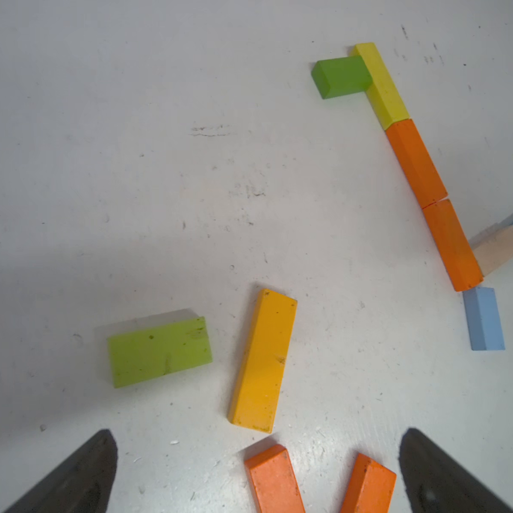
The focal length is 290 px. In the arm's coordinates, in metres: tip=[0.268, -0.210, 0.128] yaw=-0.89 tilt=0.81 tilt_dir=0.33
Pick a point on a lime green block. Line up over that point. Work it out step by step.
Lime green block: at (165, 349)
Spot straight below the gripper: (188, 397)
Error right in the image ≈ -0.019 m
Error up in the image ≈ 0.028 m
Image right, in the arm's axes = (cos(yaw), sin(yaw)) = (cos(-0.89), sin(-0.89)) = (0.629, -0.777)
Image up, in the arm's axes = (-sin(yaw), cos(yaw)) = (0.777, 0.629)
Move = error right × image right + error up × image up = -0.019 × (0.629, -0.777) + 0.028 × (0.777, 0.629) = (0.010, 0.032) m
Target = tip + move = (0.268, -0.210) + (0.010, 0.032) = (0.278, -0.178) m
Length of the move = √(0.010² + 0.032²) = 0.034 m
Lined up already (within 0.02 m)? 0.034 ≥ 0.02, so no
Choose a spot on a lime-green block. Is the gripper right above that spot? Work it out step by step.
Lime-green block: at (341, 75)
Spot straight below the gripper: (188, 397)
Error right in the image ≈ 0.134 m
Error up in the image ≈ 0.277 m
Image right, in the arm's axes = (cos(yaw), sin(yaw)) = (cos(-0.89), sin(-0.89)) = (0.629, -0.777)
Image up, in the arm's axes = (-sin(yaw), cos(yaw)) = (0.777, 0.629)
Move = error right × image right + error up × image up = 0.134 × (0.629, -0.777) + 0.277 × (0.777, 0.629) = (0.300, 0.070) m
Target = tip + move = (0.268, -0.210) + (0.300, 0.070) = (0.568, -0.140) m
Length of the move = √(0.300² + 0.070²) = 0.308 m
Lined up (within 0.02 m)? 0.308 ≥ 0.02, so no
